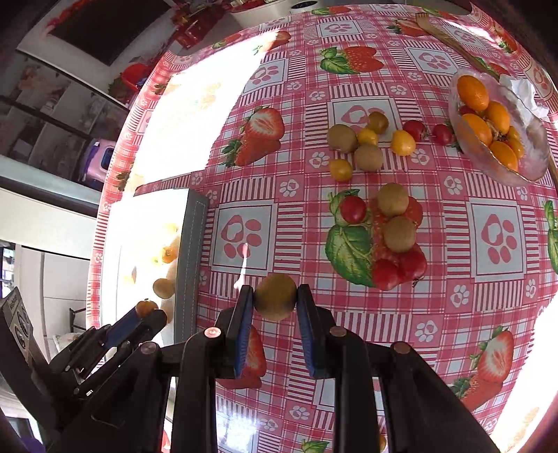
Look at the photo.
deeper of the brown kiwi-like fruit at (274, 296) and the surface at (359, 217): The surface at (359, 217)
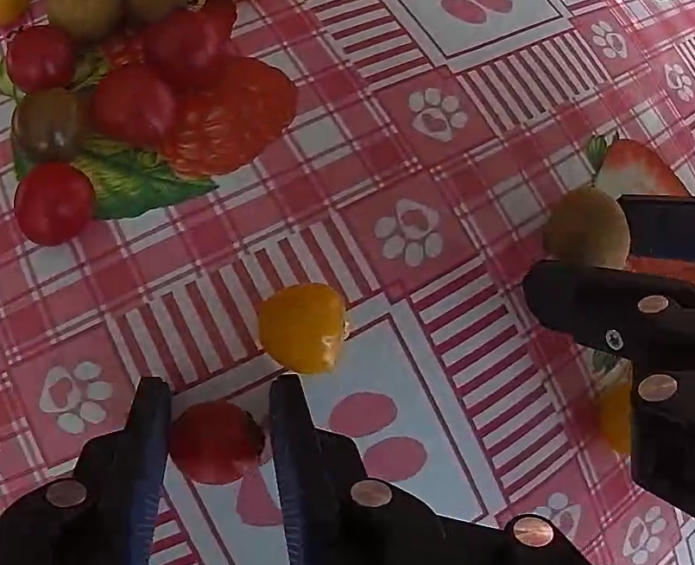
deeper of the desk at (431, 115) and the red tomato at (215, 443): The desk
